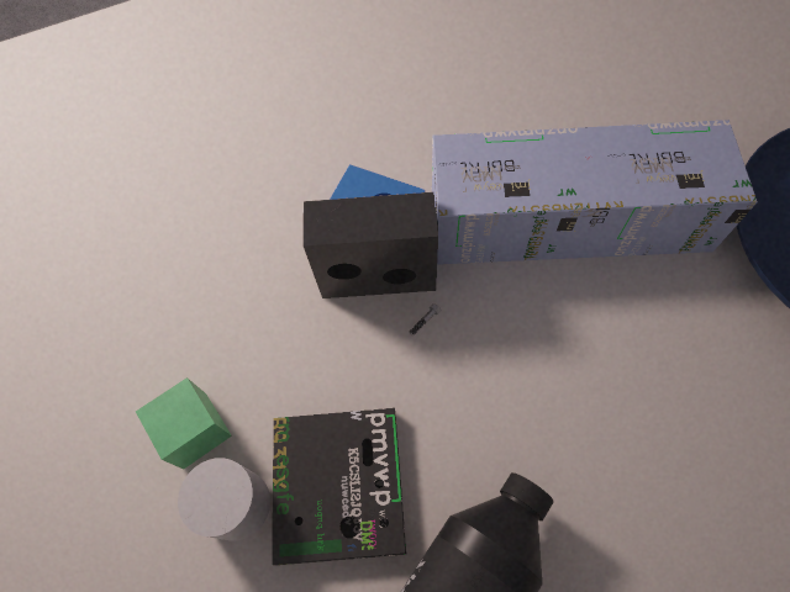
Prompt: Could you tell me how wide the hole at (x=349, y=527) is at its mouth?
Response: 0.5 in.

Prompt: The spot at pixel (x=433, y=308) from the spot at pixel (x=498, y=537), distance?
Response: 6.8 in.

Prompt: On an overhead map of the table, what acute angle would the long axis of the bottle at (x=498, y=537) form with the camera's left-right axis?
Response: 54°.

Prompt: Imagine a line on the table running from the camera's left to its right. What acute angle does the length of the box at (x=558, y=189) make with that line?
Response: 2°.

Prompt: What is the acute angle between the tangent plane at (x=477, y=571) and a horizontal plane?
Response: 7°.

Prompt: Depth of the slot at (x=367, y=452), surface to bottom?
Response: 0.3 in.

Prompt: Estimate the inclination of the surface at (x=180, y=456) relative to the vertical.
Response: 0°.

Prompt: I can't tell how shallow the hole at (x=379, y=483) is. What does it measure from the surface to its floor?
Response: 0.3 in.

